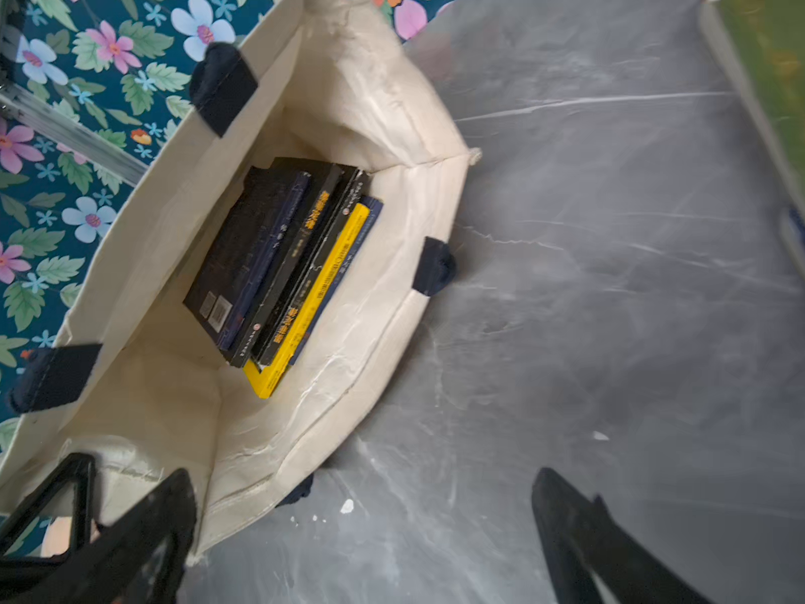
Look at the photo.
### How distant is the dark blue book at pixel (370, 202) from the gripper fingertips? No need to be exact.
Around 28 cm.

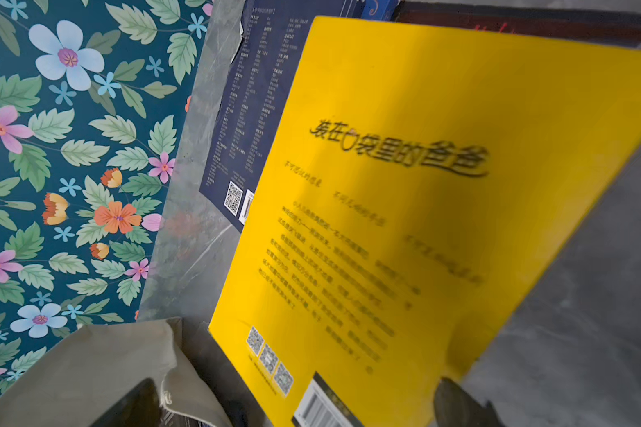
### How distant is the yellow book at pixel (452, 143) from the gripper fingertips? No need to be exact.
Around 10 cm.

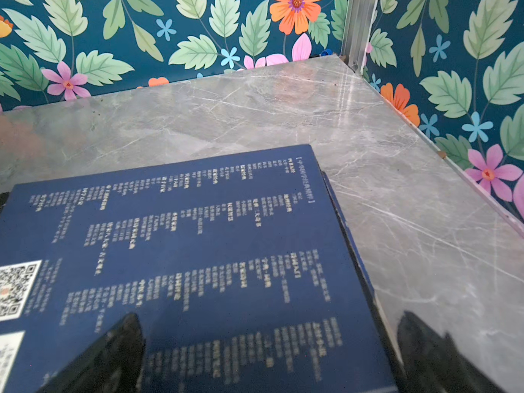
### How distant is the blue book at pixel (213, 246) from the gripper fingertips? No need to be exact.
Around 5 cm.

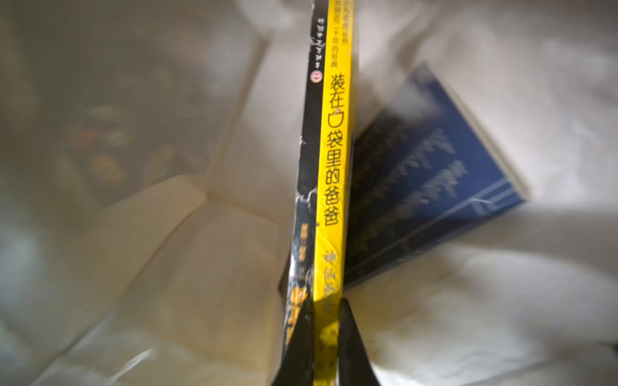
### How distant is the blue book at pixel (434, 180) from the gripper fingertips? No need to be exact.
Around 10 cm.

